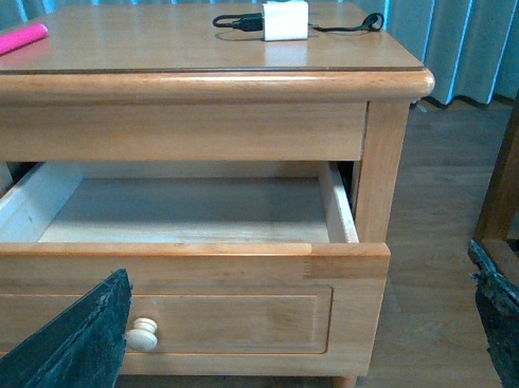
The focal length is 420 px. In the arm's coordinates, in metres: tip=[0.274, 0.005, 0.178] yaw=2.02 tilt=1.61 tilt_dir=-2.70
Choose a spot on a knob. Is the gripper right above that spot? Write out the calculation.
Knob: at (141, 339)
Where the gripper would land: below the image
Error right in the image ≈ -0.105 m
Error up in the image ≈ 0.151 m
Image right, in the arm's axes = (cos(yaw), sin(yaw)) = (cos(2.02), sin(2.02)) = (-0.434, 0.901)
Image up, in the arm's axes = (-sin(yaw), cos(yaw)) = (-0.901, -0.434)
Move = error right × image right + error up × image up = -0.105 × (-0.434, 0.901) + 0.151 × (-0.901, -0.434) = (-0.090, -0.160) m
Goal = tip + move = (0.274, 0.005) + (-0.090, -0.160) = (0.184, -0.155) m
Distance to move = √((-0.090)² + (-0.160)²) = 0.184 m
Lined up (within 0.02 m)? 0.184 ≥ 0.02, so no
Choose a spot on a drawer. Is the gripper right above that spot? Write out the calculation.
Drawer: at (256, 281)
Where the gripper would land: below the image
Error right in the image ≈ -0.016 m
Error up in the image ≈ 0.167 m
Image right, in the arm's axes = (cos(yaw), sin(yaw)) = (cos(2.02), sin(2.02)) = (-0.434, 0.901)
Image up, in the arm's axes = (-sin(yaw), cos(yaw)) = (-0.901, -0.434)
Move = error right × image right + error up × image up = -0.016 × (-0.434, 0.901) + 0.167 × (-0.901, -0.434) = (-0.144, -0.087) m
Goal = tip + move = (0.274, 0.005) + (-0.144, -0.087) = (0.130, -0.082) m
Distance to move = √((-0.144)² + (-0.087)²) = 0.168 m
Lined up (within 0.02 m)? 0.168 ≥ 0.02, so no
